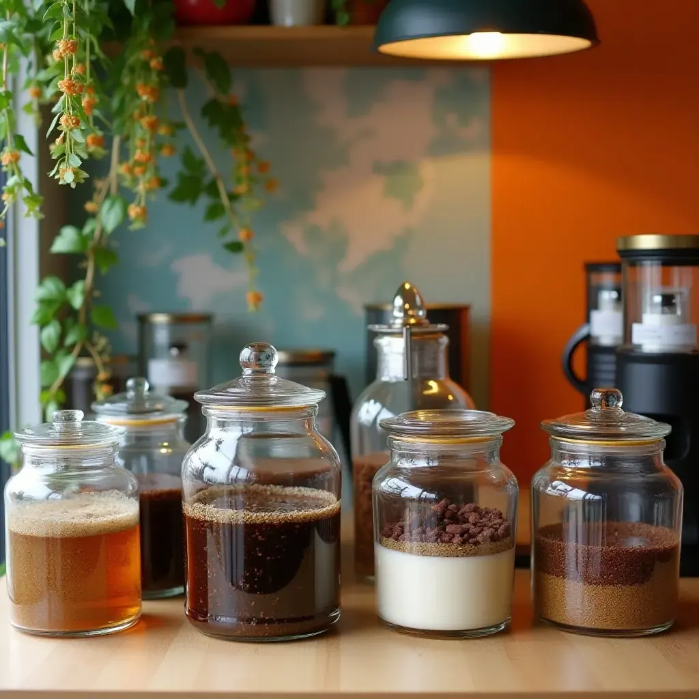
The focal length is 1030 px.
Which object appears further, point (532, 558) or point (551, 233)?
point (551, 233)

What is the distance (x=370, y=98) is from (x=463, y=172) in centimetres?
22

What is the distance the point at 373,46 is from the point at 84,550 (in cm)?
75

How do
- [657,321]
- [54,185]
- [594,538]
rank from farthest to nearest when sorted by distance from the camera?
[54,185] > [657,321] > [594,538]

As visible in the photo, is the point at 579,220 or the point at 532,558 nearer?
the point at 532,558

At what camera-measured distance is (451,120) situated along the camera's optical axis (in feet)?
6.31

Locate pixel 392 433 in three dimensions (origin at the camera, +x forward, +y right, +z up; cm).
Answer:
(109, 5, -9)

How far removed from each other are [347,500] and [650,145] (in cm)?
86

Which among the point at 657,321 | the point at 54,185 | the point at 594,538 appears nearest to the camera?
the point at 594,538

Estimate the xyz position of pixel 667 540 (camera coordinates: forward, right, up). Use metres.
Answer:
(1.08, 0.33, -0.20)

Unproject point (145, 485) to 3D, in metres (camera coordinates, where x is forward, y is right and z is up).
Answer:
(1.24, -0.25, -0.16)

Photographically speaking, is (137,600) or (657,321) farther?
(657,321)

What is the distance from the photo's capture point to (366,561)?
132cm

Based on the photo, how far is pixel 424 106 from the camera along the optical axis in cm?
192

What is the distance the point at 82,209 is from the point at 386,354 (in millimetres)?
845

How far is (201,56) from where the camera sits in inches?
69.2

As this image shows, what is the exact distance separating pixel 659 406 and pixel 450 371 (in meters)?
0.51

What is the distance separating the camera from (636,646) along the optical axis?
1039mm

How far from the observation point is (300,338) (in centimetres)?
196

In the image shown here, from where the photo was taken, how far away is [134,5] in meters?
1.46

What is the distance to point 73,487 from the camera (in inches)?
42.9

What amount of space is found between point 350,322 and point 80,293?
51 cm

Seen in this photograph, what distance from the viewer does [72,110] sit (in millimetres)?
1147
